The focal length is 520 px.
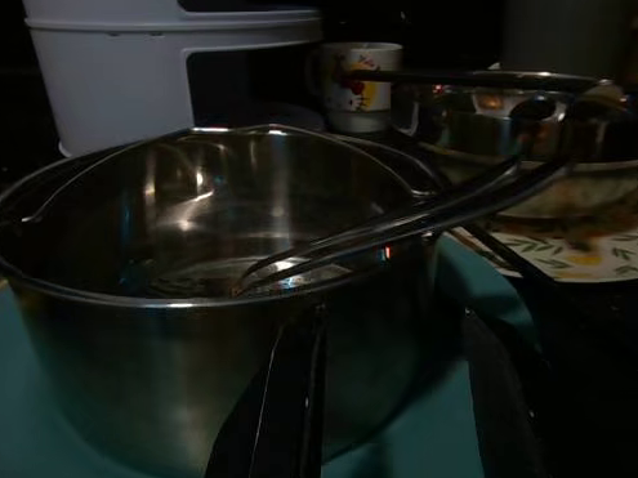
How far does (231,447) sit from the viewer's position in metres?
0.073

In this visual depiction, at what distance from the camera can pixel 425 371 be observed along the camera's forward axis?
0.179 m

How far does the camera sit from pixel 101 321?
0.426ft

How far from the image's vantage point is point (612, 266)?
10.51 inches

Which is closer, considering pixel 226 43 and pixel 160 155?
pixel 160 155

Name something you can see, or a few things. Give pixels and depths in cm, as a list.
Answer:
- pot (199,284): 23.2 cm

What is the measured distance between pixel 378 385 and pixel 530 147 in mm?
179

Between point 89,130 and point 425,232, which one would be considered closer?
point 425,232

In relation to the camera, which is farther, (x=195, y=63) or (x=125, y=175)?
(x=195, y=63)

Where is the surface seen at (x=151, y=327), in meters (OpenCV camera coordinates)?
(-0.040, 0.021, 0.128)

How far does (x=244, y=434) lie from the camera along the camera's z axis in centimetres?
7.4

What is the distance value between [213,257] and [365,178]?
3.08 inches

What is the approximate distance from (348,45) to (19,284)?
0.433 meters

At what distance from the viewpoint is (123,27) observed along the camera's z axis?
14.18 inches

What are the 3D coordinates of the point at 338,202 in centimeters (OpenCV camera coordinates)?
(0.9, -1.6, 23.9)

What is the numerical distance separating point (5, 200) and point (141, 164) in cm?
6.4

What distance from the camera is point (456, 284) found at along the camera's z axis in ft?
0.710

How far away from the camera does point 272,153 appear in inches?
9.63
